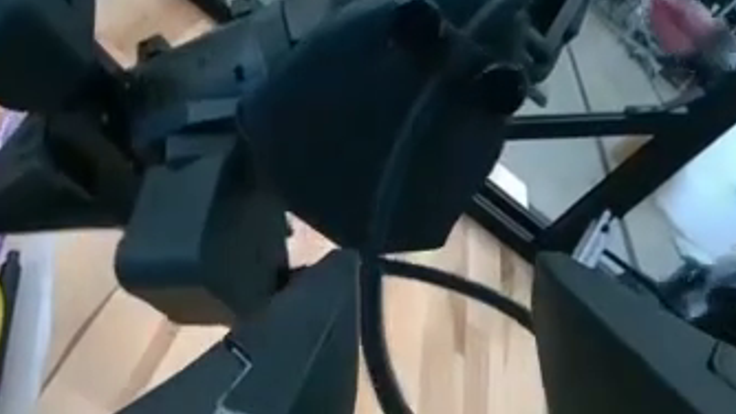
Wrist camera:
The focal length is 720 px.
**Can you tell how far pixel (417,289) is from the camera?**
0.660 metres

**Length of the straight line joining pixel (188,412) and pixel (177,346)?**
0.406 metres

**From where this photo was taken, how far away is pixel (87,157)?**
0.257 metres

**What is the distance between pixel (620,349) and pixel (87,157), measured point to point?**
0.224 metres

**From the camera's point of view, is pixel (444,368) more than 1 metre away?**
no

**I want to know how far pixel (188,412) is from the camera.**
0.062 metres

